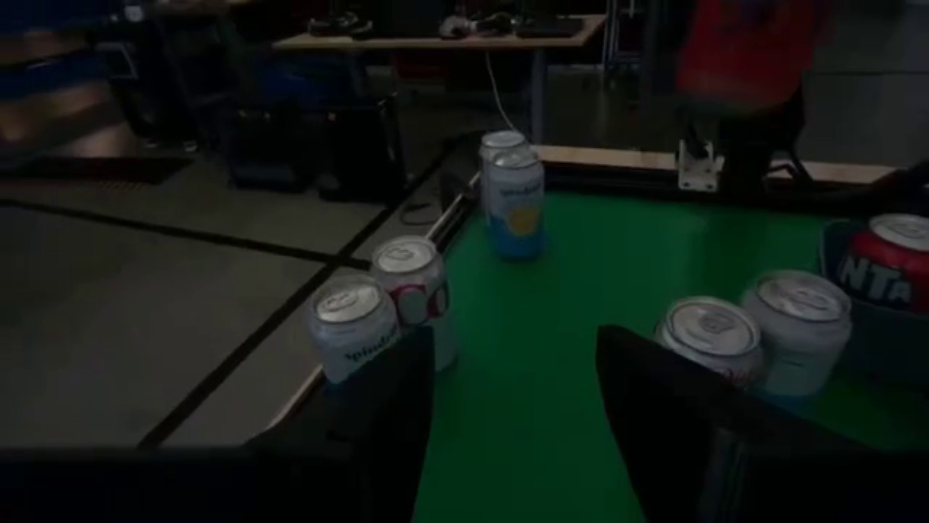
**Question:** A sideways reach starts at the lemon can seen at (517, 173) and ends at the red can seen at (886, 263). Which image direction is that, left or right?
**Answer:** right

**Question:** If I put my fingers on the right side of the red can seen at (886, 263), from the camera's view, are they between the red can seen at (886, 263) and the lemon can seen at (517, 173)?
**Answer:** no

**Question:** Is it correct to say that the lemon can seen at (517, 173) sits nearer to the camera than the silver can seen at (707, 329)?
**Answer:** no

**Question:** When the gripper slides sideways to push the silver can seen at (707, 329), which side of the gripper leads, right or left, from the camera's view?
**Answer:** right

**Question:** Which of the lemon can seen at (517, 173) or the red can seen at (886, 263) would a wiper moving downward from the image's top border reach sooner?
**Answer:** the lemon can

